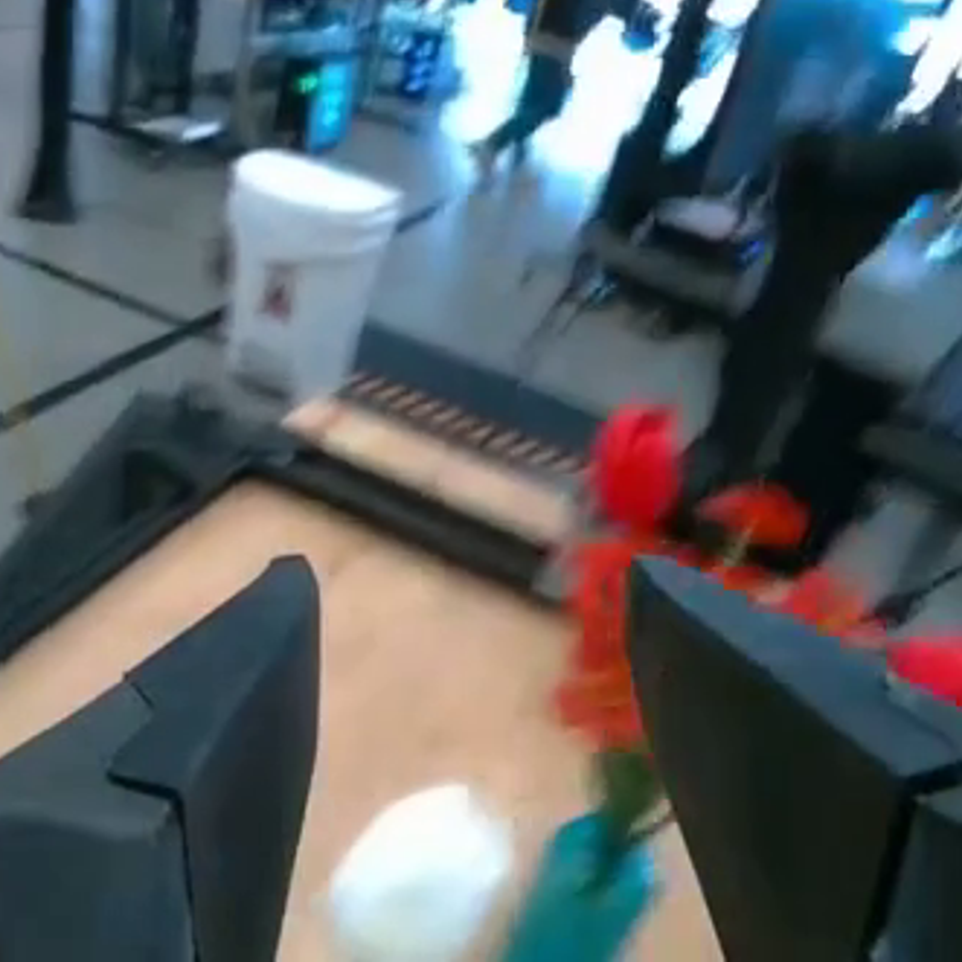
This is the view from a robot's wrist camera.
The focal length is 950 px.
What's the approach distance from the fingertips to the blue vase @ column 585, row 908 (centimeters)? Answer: roughly 23.6 centimeters
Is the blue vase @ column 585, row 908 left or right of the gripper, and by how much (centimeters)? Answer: 8.2 centimeters to the right
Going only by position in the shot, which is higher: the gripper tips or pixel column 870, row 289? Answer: pixel column 870, row 289
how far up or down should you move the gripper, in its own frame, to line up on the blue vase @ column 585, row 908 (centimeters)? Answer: 29.0 centimeters down
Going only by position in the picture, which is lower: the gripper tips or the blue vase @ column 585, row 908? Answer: the blue vase @ column 585, row 908
